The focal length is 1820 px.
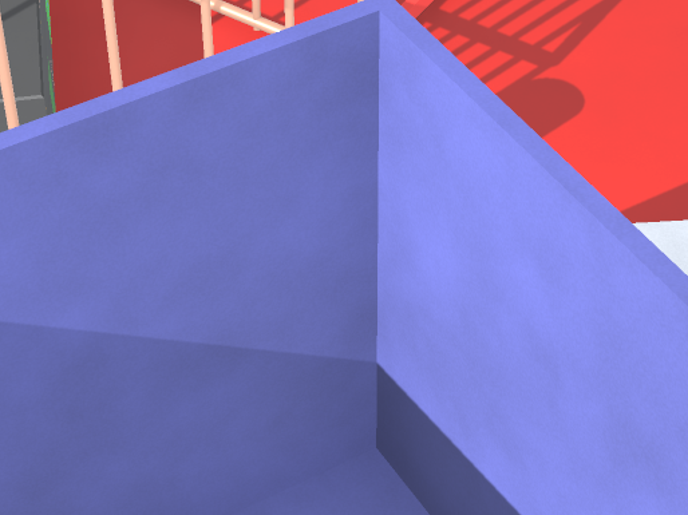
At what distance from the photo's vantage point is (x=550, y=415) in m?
0.45

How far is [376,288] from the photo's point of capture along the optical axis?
51.8 centimetres

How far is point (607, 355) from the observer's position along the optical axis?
414 millimetres

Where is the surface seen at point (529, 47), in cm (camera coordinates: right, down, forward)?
(7.3, -8.3, 71.8)

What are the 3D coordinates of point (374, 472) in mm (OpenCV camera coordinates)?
(9, 66, 559)

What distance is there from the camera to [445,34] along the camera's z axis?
725 millimetres

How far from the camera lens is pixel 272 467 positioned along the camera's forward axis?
54.4cm

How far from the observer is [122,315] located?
1.538 ft

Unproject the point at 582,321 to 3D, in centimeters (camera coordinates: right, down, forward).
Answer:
(5.5, 1.5, 41.8)

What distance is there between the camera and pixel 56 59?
28.18 inches

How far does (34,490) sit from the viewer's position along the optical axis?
1.616 feet

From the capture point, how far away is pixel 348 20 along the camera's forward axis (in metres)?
0.45
